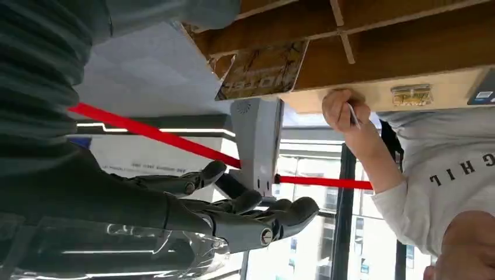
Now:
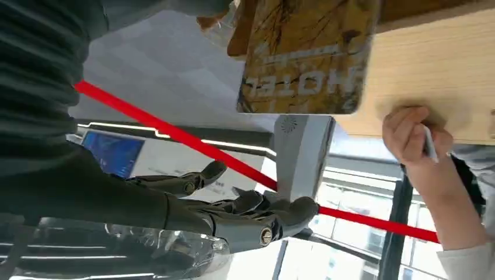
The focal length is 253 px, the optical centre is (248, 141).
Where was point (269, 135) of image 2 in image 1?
[224, 117]
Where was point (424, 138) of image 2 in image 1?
[350, 113]
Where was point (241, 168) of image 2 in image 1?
[206, 152]
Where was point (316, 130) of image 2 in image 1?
[268, 110]
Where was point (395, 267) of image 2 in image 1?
[348, 218]
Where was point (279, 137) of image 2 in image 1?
[236, 118]
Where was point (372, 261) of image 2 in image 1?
[330, 216]
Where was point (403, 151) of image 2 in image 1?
[337, 123]
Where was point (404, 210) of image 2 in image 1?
[351, 168]
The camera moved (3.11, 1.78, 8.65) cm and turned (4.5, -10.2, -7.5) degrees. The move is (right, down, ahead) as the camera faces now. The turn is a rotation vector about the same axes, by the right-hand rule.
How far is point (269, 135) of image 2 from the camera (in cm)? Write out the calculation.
In image 1: (224, 117)
Lens distortion: small
Without the rotation = (224, 117) rotated by (-4.5, 10.2, 7.5) degrees = (271, 137)
Shift in x = 271 - 269 = 2 px, too small to triangulate
Estimated depth ≈ 326.9 cm
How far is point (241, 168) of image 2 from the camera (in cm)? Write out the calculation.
In image 1: (206, 152)
Lens distortion: small
Without the rotation = (206, 152) rotated by (-4.5, 10.2, 7.5) degrees = (249, 169)
Shift in x = 249 - 241 = 8 px, too small to triangulate
Estimated depth ≈ 104.8 cm
